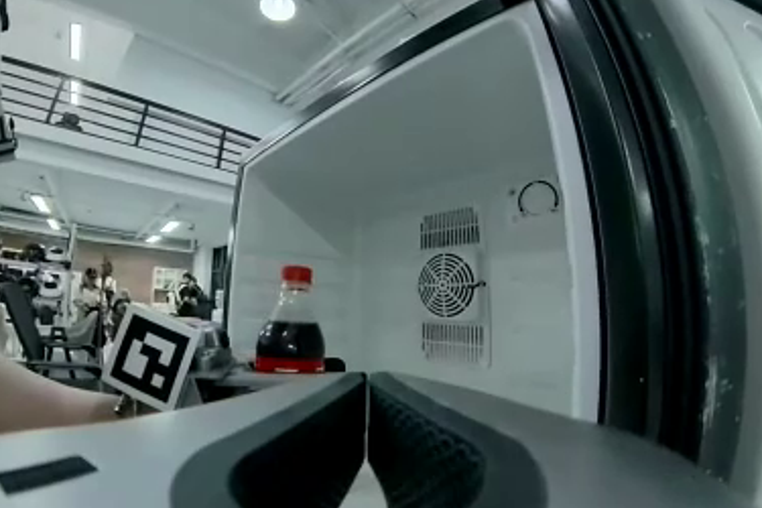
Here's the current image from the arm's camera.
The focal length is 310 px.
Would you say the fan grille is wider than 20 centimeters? No
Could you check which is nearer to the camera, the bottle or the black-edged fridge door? The black-edged fridge door is closer.
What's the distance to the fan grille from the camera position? I'd say 37.9 centimeters.
